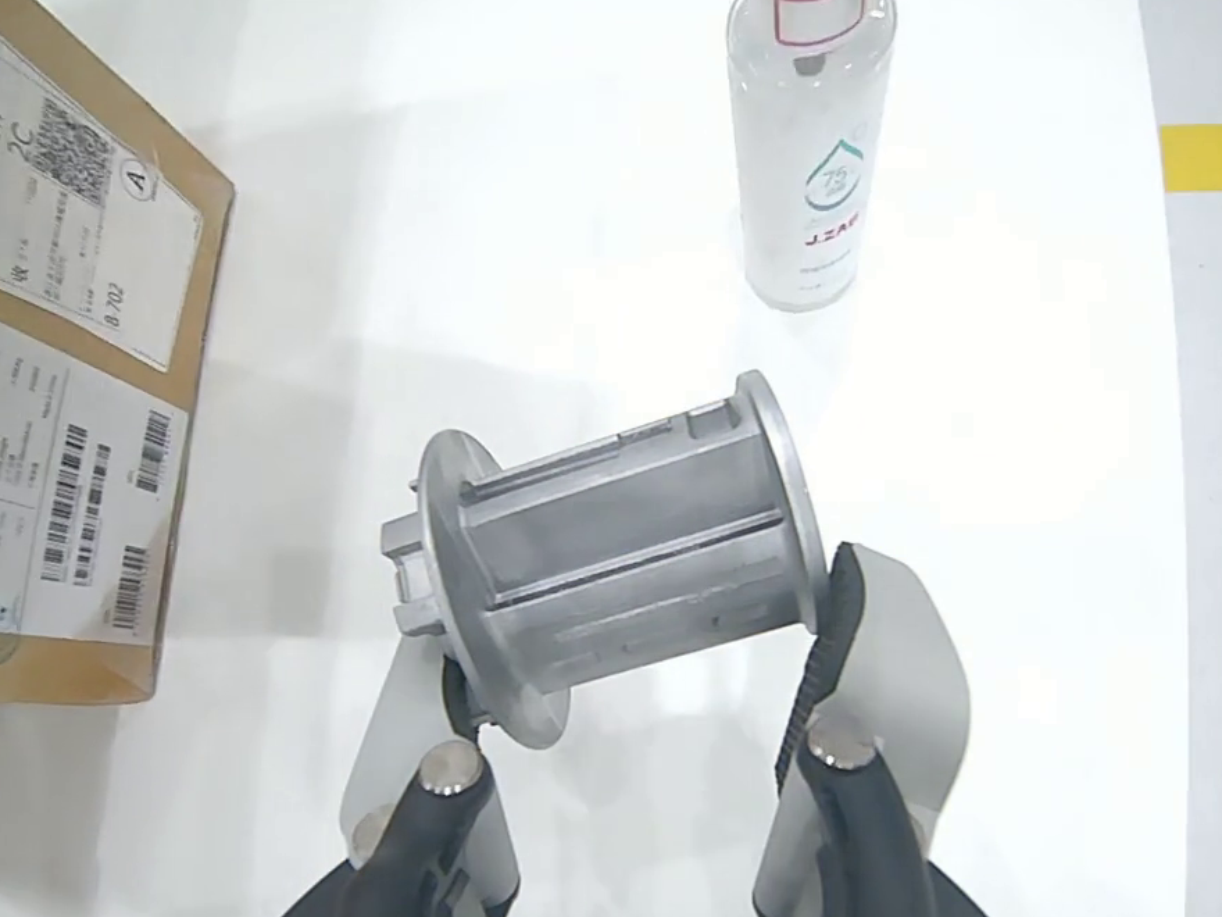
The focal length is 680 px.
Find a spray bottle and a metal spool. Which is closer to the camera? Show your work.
Spray bottle: at (804, 156), depth: about 16.9 cm
Metal spool: at (614, 553), depth: about 11.0 cm
Depths: 11.0 < 16.9
Closer: metal spool
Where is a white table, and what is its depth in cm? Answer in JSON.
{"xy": [492, 184], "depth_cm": 27.4}
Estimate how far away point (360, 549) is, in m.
0.262
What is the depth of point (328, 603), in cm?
26.2
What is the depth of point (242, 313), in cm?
28.9
